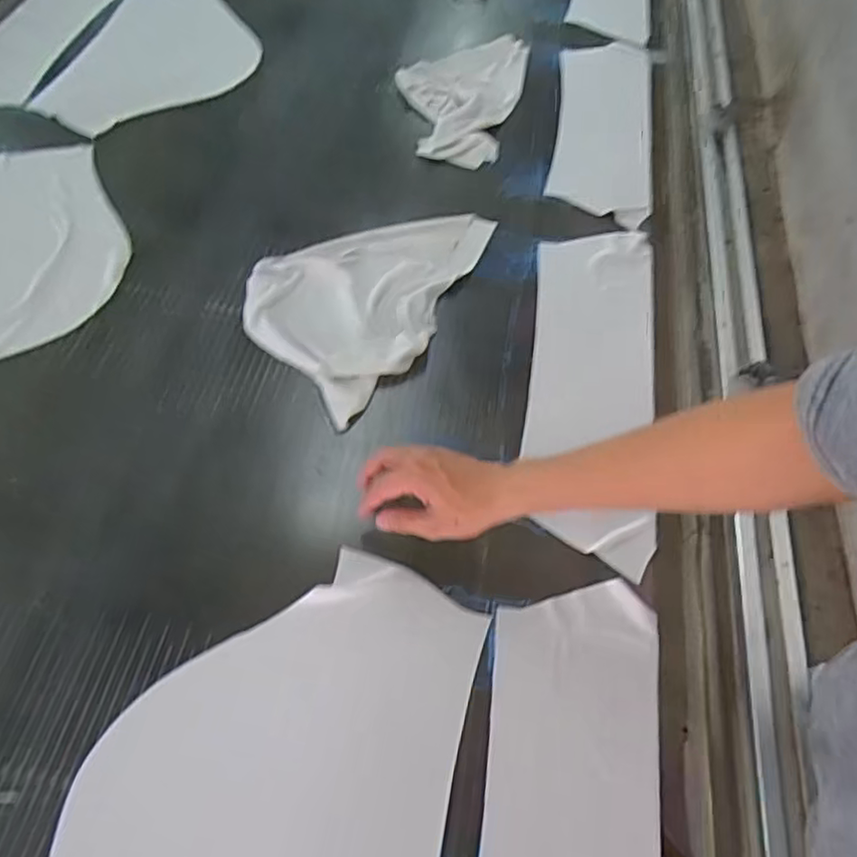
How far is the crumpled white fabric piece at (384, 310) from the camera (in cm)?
79.8
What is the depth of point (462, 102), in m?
1.018
